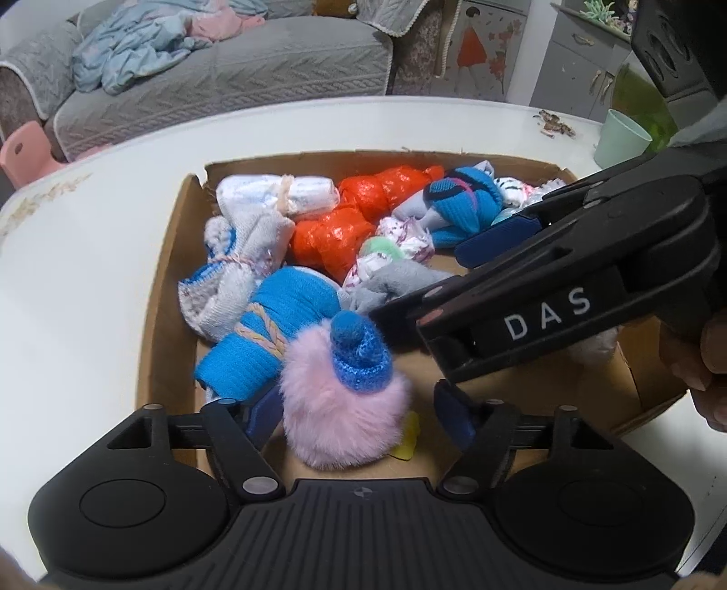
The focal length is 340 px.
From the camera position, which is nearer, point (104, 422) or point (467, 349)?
point (467, 349)

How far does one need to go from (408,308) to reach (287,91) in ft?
3.439

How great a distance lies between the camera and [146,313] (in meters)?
0.153

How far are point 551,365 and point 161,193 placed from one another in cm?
36.5

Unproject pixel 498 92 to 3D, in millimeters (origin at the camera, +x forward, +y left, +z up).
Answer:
(1313, -652, 1042)

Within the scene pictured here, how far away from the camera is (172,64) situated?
72.4 cm

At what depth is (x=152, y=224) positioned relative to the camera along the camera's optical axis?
0.255 metres

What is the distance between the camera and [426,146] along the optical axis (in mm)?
336

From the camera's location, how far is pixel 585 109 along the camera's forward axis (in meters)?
0.961

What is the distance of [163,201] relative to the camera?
27.1cm

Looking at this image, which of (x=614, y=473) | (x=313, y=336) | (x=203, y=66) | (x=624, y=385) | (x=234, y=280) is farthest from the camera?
(x=203, y=66)

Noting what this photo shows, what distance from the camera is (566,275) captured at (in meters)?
0.065

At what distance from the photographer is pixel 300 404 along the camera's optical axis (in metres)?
0.136

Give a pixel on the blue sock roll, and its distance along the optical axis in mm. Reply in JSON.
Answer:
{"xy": [272, 331], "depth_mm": 157}

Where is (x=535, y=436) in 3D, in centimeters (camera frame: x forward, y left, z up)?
(8.8, -5.2, -3.8)

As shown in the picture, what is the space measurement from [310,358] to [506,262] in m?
0.088

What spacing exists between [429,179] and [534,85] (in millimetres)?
1464

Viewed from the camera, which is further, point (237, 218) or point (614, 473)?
point (237, 218)
